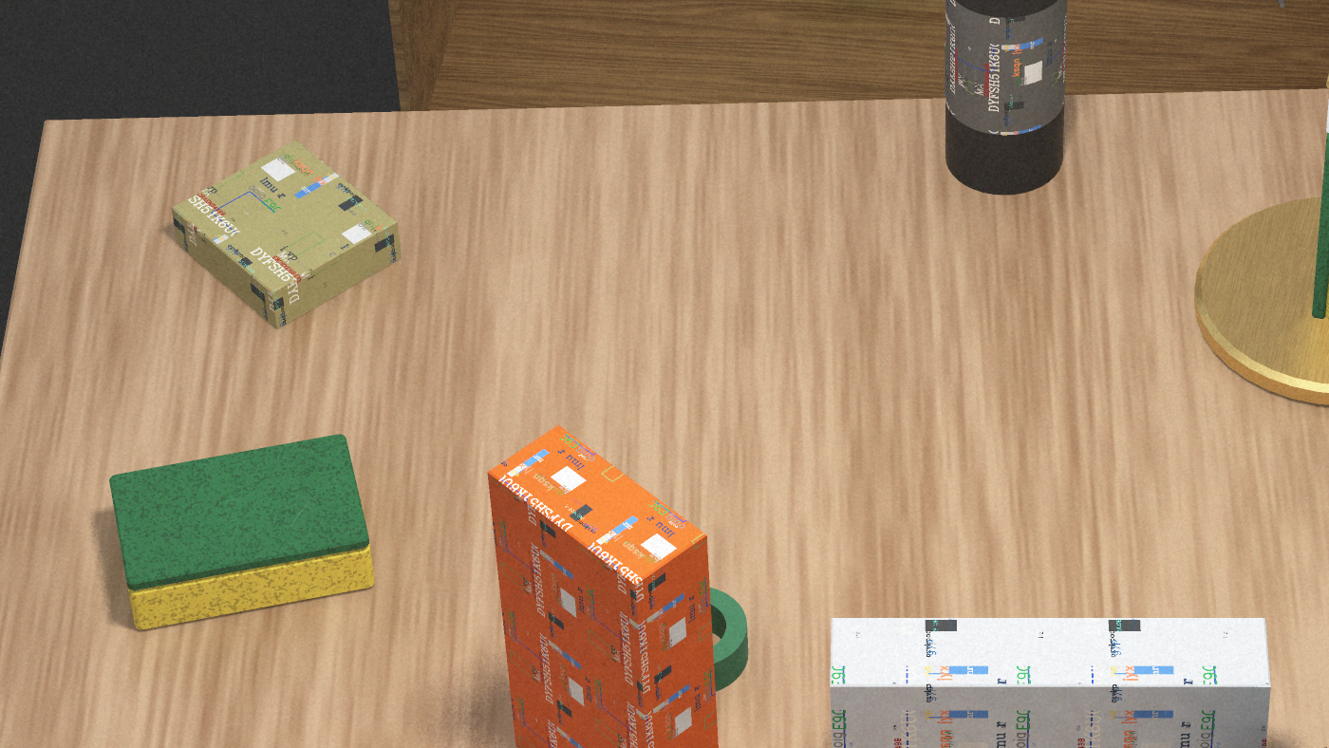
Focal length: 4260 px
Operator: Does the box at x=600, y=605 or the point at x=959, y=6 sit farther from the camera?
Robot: point at x=959, y=6
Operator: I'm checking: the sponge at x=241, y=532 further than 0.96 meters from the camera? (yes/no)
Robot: yes
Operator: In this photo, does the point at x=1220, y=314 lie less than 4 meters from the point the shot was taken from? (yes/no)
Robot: yes
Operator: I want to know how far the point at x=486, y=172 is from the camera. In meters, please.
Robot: 2.2
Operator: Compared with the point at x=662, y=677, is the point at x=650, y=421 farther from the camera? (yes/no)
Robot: yes
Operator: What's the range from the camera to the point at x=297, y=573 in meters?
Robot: 2.0
